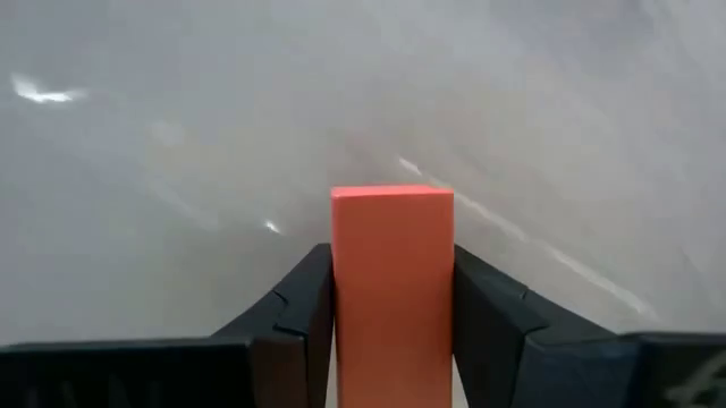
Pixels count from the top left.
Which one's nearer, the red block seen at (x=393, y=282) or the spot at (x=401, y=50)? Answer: The red block seen at (x=393, y=282).
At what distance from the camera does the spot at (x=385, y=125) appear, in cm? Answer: 13.5 centimetres.
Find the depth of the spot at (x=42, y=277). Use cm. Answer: 13.4 centimetres.
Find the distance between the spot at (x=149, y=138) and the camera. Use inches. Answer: 5.3 inches.
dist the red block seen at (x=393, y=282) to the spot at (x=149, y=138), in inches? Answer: 4.2 inches.
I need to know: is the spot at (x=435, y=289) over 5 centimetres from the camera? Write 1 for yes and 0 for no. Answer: 1
